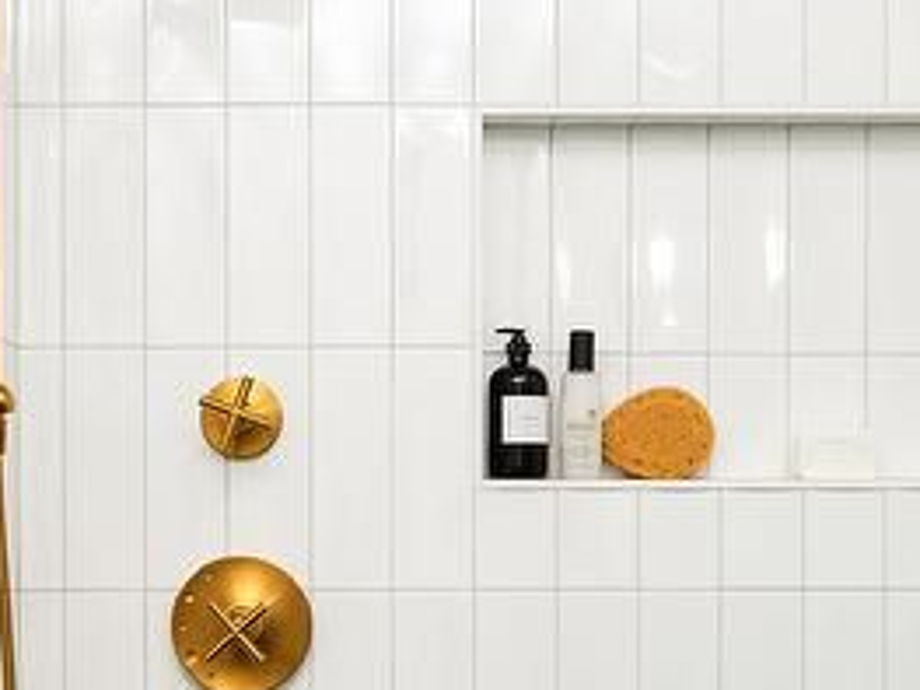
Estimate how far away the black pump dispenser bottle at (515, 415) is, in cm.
236.3
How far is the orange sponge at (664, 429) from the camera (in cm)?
237.1
